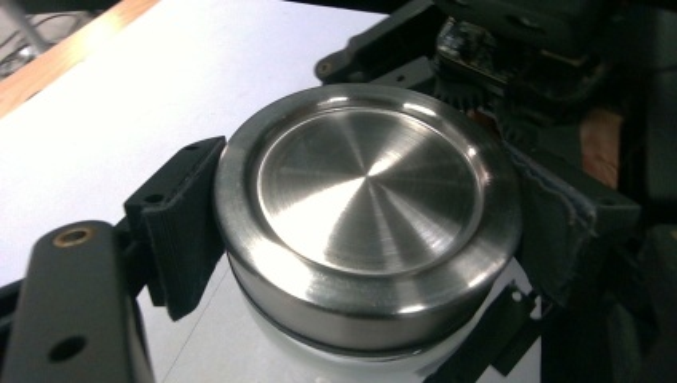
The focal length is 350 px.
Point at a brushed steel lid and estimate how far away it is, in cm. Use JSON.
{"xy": [368, 209], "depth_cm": 8.1}
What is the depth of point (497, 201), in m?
0.082
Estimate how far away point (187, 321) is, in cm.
21.9
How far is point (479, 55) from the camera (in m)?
0.112
